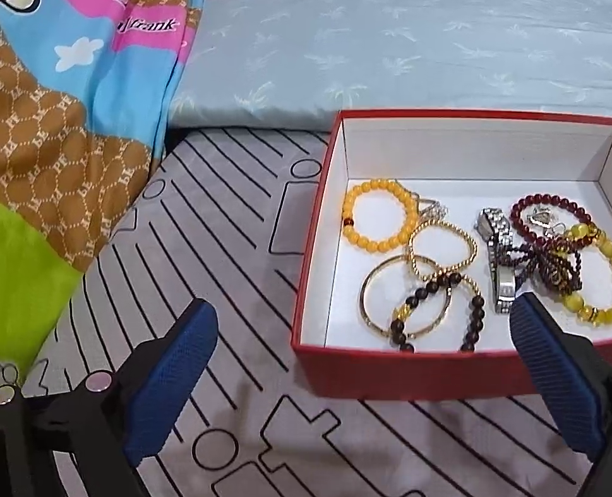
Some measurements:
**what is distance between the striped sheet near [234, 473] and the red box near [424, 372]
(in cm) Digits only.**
11.3

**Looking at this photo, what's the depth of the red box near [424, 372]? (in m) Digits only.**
0.154

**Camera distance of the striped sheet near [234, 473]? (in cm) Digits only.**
17.9

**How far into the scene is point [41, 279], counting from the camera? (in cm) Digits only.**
27.8

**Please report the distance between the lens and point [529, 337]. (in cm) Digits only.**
9.3

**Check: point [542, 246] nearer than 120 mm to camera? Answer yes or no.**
no

